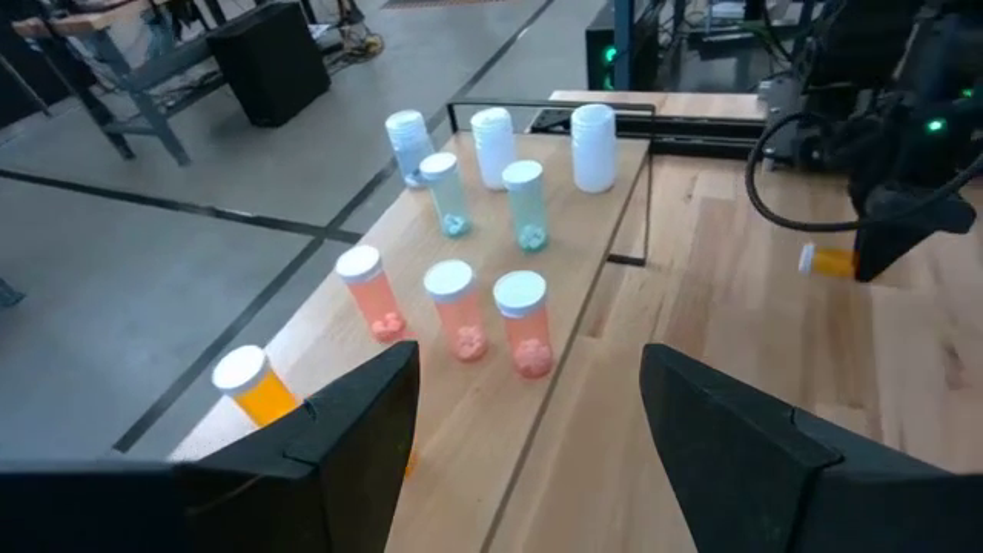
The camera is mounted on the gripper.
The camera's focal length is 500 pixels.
Tell me how to nudge the arm so it's aiming right at the white-capped orange pill bottle at (248, 381). (in inches) left by 5.1 inches and down by 2.9 inches
How much does the wrist need to advance for the fingertips to be even with the white cap at (519, 286)? (in inches) 5.4 inches
Gripper needs to go left or right to reach the white-capped pink bottle at (449, 278)? left
